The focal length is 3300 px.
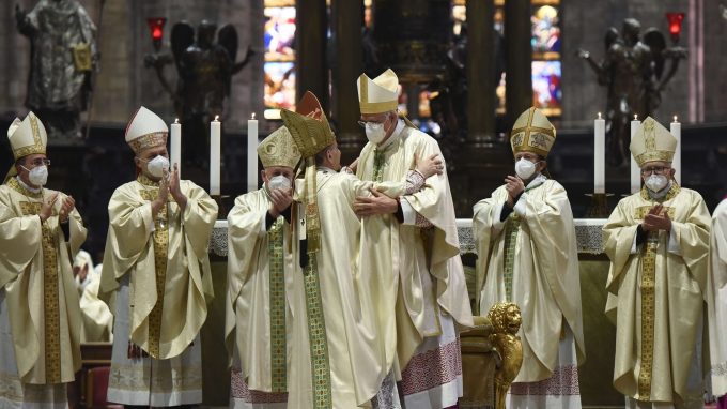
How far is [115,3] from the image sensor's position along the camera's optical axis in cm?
3650

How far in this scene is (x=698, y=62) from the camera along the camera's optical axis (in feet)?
120

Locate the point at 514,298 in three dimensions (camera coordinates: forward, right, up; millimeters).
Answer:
(18172, 834, -516)

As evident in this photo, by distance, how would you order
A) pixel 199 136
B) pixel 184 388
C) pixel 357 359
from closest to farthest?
pixel 357 359 → pixel 184 388 → pixel 199 136

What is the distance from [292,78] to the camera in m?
37.7

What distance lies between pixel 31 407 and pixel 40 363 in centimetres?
25

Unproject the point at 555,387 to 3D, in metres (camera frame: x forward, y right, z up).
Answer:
(18.05, 1.05, -1.00)

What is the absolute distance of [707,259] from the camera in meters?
18.0

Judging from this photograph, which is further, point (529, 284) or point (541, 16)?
point (541, 16)

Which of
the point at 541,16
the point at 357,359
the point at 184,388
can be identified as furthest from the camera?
the point at 541,16

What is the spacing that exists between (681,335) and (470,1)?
858cm

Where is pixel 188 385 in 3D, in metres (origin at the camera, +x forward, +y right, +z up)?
(17.80, -0.94, -0.98)

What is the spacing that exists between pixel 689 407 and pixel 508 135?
826 cm

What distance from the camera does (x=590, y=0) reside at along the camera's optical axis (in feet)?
122

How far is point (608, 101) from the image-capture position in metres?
31.9

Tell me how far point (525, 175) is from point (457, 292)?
8.02ft

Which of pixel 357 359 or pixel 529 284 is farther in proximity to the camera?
pixel 529 284

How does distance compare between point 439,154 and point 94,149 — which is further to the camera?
point 94,149

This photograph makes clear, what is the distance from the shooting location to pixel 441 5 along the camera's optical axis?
2411 cm

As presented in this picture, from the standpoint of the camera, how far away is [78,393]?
2102cm

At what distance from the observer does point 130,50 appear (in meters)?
36.6

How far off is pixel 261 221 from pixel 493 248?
2.24 m

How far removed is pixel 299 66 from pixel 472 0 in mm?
1499
